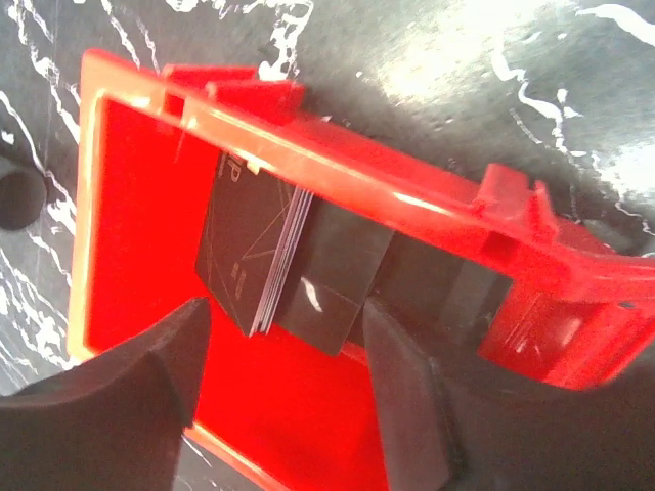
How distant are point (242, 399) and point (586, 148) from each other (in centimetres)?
15.3

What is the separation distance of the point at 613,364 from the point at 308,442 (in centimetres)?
10.3

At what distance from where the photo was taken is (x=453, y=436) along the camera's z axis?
2.47 inches

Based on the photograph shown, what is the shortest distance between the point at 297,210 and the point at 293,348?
70 millimetres

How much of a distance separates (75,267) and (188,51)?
108 millimetres

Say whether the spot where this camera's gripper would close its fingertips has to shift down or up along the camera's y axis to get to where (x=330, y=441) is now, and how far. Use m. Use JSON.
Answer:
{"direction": "down", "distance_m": 0.055}

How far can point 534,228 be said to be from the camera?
0.326ft

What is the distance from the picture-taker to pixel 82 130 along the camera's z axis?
5.14 inches

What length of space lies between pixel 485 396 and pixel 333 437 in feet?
0.406

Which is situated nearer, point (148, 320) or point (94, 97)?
point (94, 97)

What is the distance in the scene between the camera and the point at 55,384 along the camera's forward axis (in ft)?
0.242

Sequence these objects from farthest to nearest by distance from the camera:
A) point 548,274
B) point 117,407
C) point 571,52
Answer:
point 571,52 → point 548,274 → point 117,407

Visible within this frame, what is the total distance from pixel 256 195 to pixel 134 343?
0.301 feet

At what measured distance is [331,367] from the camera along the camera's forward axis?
0.659 ft

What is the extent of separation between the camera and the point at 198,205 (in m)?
0.197

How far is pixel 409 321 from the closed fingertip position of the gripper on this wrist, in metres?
0.047

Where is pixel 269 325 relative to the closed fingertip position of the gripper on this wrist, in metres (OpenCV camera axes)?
(-0.013, 0.016, 0.050)

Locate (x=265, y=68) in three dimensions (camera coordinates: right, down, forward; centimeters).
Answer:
(-2.6, -7.4, 18.5)

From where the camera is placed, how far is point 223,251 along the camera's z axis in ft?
0.653

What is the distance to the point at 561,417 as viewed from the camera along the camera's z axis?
0.044m

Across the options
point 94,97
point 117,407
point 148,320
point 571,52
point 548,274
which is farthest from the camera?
point 148,320

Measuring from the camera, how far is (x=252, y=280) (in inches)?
7.40

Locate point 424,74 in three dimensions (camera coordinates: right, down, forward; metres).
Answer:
(0.035, -0.062, 0.164)

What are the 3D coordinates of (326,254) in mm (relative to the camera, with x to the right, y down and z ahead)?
(-1, 4, 181)

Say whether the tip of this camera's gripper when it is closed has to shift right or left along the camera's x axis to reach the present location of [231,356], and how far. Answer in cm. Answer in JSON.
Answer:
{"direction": "left", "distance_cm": 2.8}

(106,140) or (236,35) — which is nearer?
(106,140)

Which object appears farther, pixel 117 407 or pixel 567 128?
pixel 567 128
